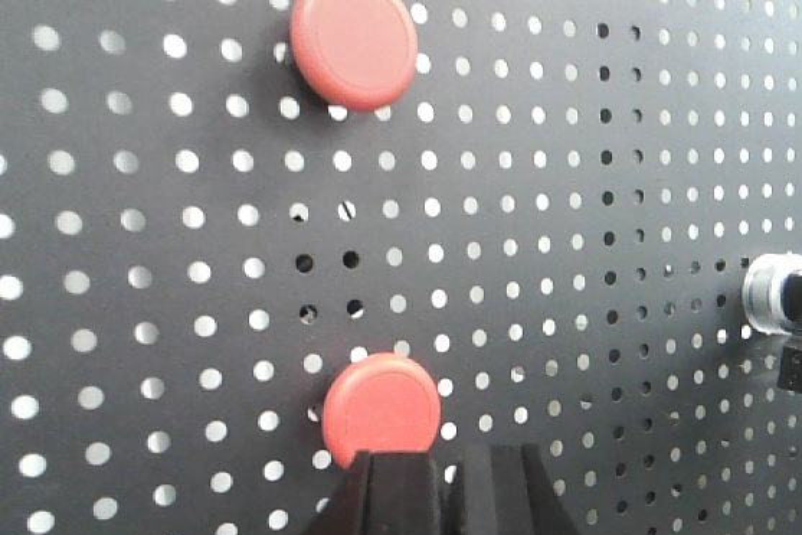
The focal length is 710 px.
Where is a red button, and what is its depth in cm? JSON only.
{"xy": [356, 46], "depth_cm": 20.5}
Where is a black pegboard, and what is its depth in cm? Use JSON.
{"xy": [542, 227], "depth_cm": 27.2}
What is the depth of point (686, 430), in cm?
32.1
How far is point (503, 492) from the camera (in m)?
0.099
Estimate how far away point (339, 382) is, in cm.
21.9
